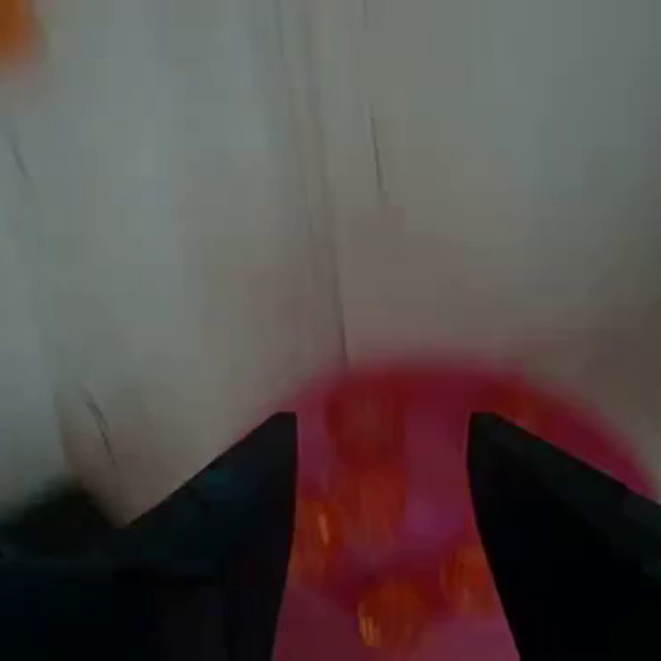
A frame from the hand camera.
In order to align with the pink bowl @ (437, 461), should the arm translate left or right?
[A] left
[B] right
[B] right

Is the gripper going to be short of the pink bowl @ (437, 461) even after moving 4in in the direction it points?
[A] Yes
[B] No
[B] No

